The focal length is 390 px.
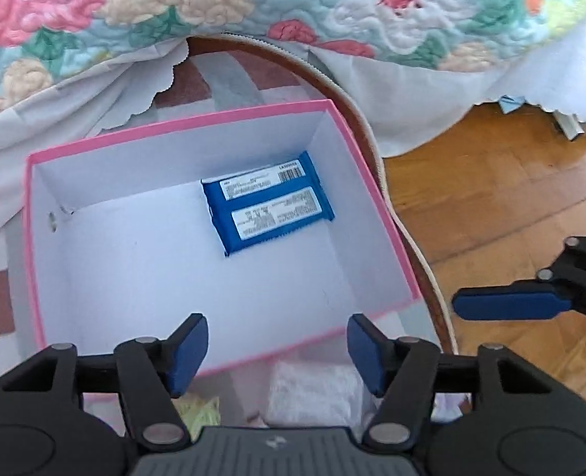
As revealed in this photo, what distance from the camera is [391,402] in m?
0.070

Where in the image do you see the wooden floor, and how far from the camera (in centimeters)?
(528, 182), 56.7 centimeters

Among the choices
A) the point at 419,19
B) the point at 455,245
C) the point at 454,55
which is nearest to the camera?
the point at 419,19

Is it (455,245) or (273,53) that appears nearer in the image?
(273,53)

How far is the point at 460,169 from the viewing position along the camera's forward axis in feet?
1.743

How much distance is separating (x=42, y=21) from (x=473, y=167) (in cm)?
58.1

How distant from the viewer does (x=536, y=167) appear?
59.2 centimetres

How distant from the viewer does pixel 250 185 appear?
1.317 feet

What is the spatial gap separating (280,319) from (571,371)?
0.461 metres

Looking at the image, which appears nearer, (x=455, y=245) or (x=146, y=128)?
(x=146, y=128)

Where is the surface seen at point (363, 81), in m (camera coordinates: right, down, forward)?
(0.075, -0.163, 0.374)

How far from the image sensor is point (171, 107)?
0.403m

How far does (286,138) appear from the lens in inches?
15.58

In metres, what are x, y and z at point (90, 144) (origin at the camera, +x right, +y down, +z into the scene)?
(-0.171, -0.079, 0.287)

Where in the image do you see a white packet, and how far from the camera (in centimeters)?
[316, 391], 32.8 centimeters

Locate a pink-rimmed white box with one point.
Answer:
(188,244)

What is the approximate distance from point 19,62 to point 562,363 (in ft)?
2.474

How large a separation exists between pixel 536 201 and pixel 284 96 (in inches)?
18.02

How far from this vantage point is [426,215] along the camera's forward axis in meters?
0.479

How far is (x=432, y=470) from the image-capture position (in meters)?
0.050
